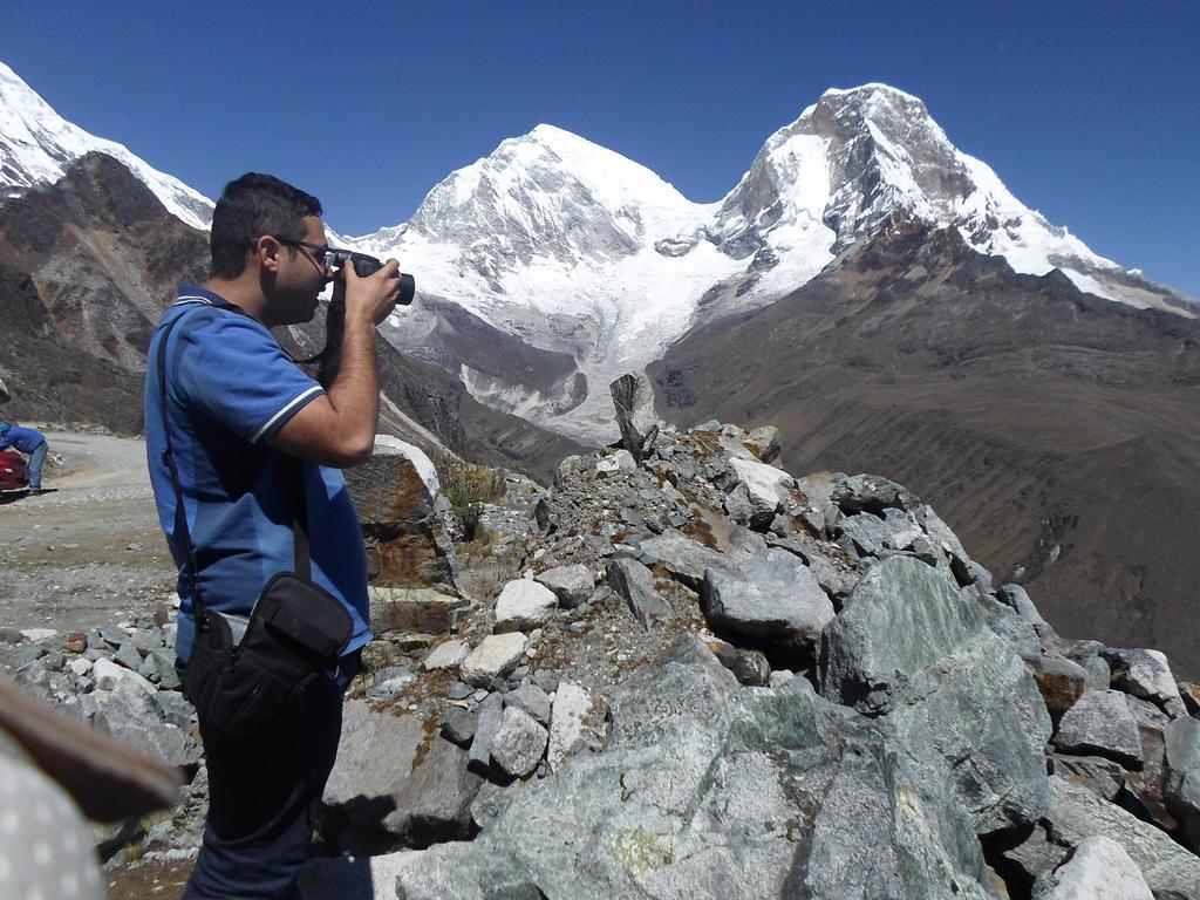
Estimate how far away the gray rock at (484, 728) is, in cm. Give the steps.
Edge pixels: (495, 692), (476, 771)
Actual span ≈ 37.4 cm
Span in pixels = √((495 - 476)² + (771 - 692)²) = 81 px
Focal length ≈ 720 px
Depth = focal length · actual span / span in pixels = 720 · 37.4 / 81 = 332.4 cm
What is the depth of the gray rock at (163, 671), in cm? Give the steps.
Edge pixels: (161, 647), (171, 690)
Actual span ≈ 23.3 cm
Span in pixels = √((171 - 161)² + (690 - 647)²) = 44 px
Depth = focal length · actual span / span in pixels = 720 · 23.3 / 44 = 381.3 cm
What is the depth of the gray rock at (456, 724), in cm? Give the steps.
Edge pixels: (466, 708), (451, 743)
Actual span ≈ 17.8 cm
Span in pixels = √((466 - 451)² + (743 - 708)²) = 38 px
Depth = focal length · actual span / span in pixels = 720 · 17.8 / 38 = 337.3 cm
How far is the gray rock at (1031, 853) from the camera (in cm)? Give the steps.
Edge pixels: (1003, 854), (1067, 849)
Actual span ≈ 28.3 cm
Span in pixels = √((1067 - 1003)² + (854 - 849)²) = 64 px
Depth = focal length · actual span / span in pixels = 720 · 28.3 / 64 = 318.4 cm
